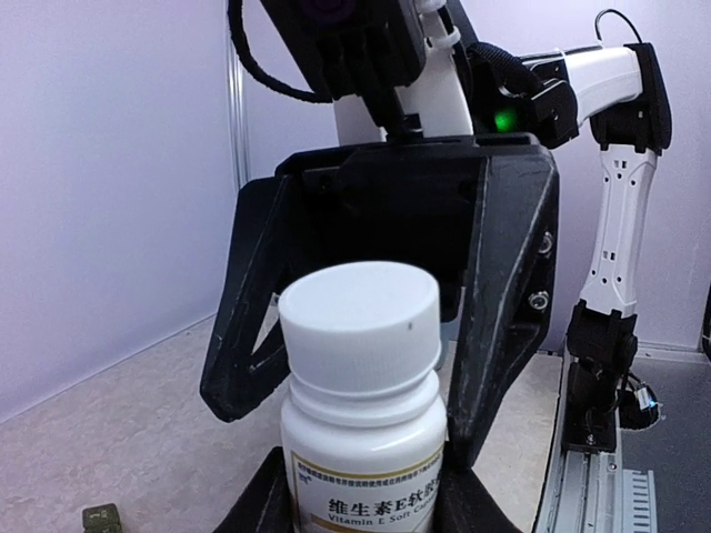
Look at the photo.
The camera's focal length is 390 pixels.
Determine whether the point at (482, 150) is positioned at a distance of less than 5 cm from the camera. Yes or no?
No
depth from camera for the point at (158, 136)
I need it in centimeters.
69.4 cm, roughly.
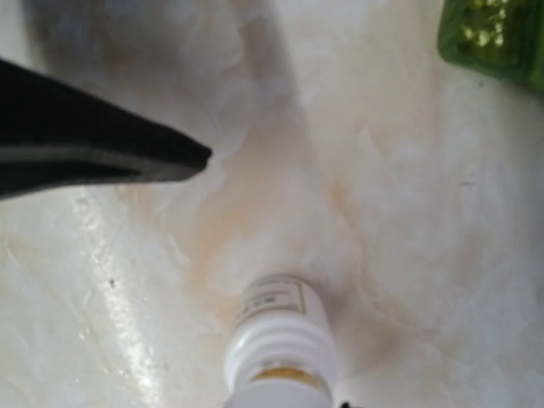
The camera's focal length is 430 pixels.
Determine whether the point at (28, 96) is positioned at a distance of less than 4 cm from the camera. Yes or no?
No
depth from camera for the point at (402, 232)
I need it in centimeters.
15.4 cm, roughly.
